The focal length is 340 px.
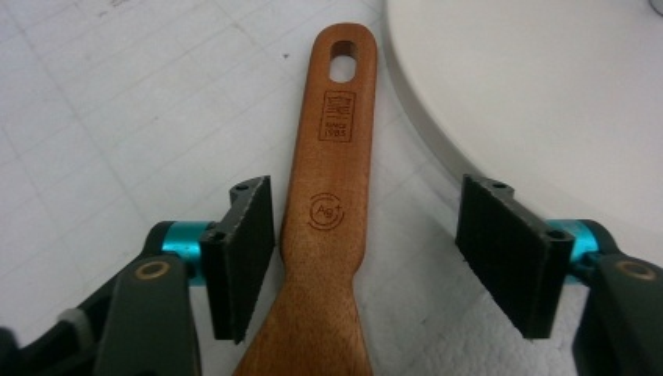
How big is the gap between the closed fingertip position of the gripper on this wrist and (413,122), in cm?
3.6

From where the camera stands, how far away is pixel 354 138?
10.8 cm

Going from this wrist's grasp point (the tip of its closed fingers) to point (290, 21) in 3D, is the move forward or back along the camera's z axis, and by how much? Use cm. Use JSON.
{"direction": "forward", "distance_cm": 2.8}

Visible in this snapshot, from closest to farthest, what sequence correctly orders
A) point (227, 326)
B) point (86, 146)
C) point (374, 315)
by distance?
point (227, 326) < point (374, 315) < point (86, 146)

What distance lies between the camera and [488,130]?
10.3 cm

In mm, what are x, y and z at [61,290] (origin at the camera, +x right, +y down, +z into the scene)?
(-81, 31, 101)

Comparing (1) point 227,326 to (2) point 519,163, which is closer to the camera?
(1) point 227,326

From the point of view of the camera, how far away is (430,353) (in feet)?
0.30

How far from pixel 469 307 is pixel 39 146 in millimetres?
154

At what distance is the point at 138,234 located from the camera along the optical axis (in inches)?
4.23

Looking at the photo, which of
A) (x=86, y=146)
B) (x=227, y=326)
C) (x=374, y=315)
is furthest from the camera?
(x=86, y=146)

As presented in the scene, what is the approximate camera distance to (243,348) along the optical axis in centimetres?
9.2

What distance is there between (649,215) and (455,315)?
0.06 m

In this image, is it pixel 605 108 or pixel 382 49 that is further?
pixel 382 49

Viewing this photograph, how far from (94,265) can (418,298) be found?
9.8 cm

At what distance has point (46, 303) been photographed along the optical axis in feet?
0.33

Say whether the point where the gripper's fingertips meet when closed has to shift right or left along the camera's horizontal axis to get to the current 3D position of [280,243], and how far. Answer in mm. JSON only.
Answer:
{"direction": "left", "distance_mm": 24}

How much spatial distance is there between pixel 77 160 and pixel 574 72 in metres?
0.17

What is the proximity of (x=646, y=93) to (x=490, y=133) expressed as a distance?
0.173 ft

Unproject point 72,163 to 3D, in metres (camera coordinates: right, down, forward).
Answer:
(-0.091, -0.008, 0.118)

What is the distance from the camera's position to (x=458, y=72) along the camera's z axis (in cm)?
11.2

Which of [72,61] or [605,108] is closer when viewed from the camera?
[605,108]

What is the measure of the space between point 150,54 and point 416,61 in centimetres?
10.5

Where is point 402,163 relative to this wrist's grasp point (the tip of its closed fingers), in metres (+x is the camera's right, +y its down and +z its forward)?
(0.015, -0.014, 0.001)

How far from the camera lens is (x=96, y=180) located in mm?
115

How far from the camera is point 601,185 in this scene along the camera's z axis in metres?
0.10

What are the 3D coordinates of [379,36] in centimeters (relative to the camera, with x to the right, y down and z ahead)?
(1.9, -6.0, 13.5)
